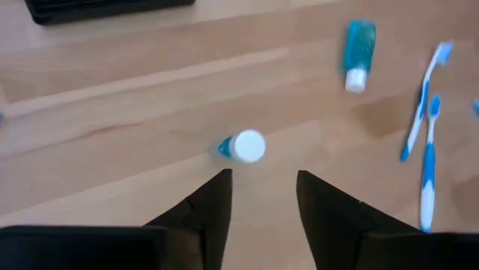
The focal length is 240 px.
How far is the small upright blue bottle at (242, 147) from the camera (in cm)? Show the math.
True size ≈ 2.2 cm
Opposite edges: (236, 134), (249, 163)
Size in pixels = √((249 − 236)² + (163 − 134)²) = 32 px
Depth = focal length × true size ÷ size in pixels = 240 × 2.2 ÷ 32 = 16.5 cm
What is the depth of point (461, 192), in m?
0.325
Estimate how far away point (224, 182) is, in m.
0.089
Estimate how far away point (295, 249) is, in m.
0.260
